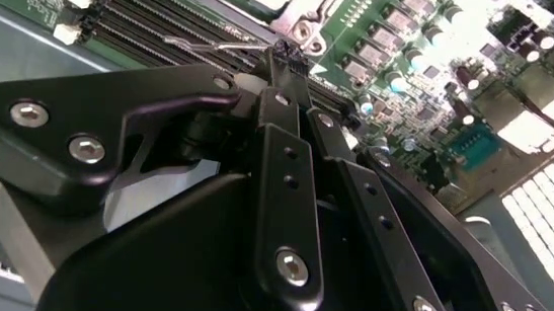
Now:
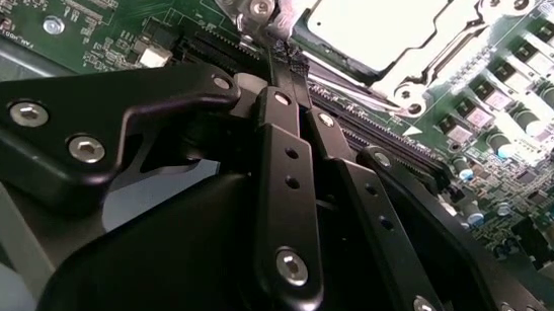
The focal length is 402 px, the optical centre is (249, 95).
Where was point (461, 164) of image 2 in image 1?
[364, 100]
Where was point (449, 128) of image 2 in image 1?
[346, 64]
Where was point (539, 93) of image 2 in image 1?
[423, 33]
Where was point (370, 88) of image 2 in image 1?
[271, 27]
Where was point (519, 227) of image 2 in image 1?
[426, 162]
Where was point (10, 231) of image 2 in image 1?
on the gripper
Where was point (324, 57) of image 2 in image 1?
out of view
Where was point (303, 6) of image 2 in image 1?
out of view
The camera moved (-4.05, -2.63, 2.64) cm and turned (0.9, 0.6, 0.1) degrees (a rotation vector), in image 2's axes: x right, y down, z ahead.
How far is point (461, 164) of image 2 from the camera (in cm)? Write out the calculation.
Match in image 1: (364, 100)
Lens distortion: small
With the camera's turn undone = (364, 100) rotated by (-0.9, -0.6, -0.1) degrees = (360, 106)
Shift in x = 360 − 461 = -101 px
Pixels from centre = 360 − 249 = 111 px
Depth = (focal length × move right − pixels from centre × move ahead) ÷ shift = (402 × (-4.05) − 111 × 2.64) ÷ (-101) = (-1628.1 − 293.04) ÷ (-101) = -1921.14 ÷ (-101) = 19.0 cm
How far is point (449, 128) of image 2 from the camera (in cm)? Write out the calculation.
Match in image 1: (346, 64)
Lens distortion: small
With the camera's turn undone = (346, 64) rotated by (-0.9, -0.6, -0.1) degrees = (341, 70)
Shift in x = 341 − 449 = -108 px
Pixels from centre = 341 − 249 = 92 px
Depth = (focal length × move right − pixels from centre × move ahead) ÷ shift = (402 × (-4.05) − 92 × 2.64) ÷ (-108) = (-1628.1 − 242.88) ÷ (-108) = -1870.98 ÷ (-108) = 17.3 cm
